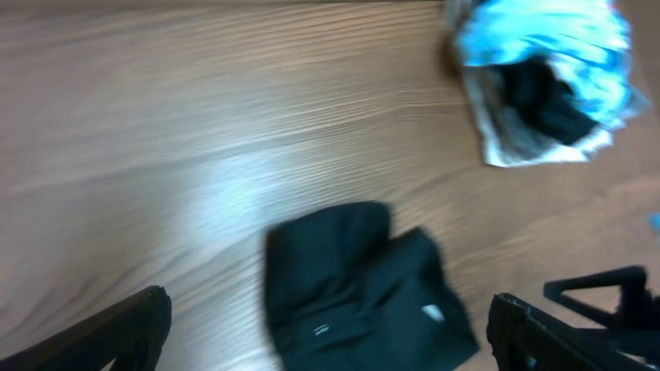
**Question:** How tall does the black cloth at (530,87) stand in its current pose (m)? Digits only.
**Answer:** 0.126

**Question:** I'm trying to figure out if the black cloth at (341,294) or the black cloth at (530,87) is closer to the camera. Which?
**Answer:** black cloth at (341,294)

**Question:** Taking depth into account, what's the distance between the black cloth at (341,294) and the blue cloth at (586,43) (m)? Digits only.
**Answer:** 0.405

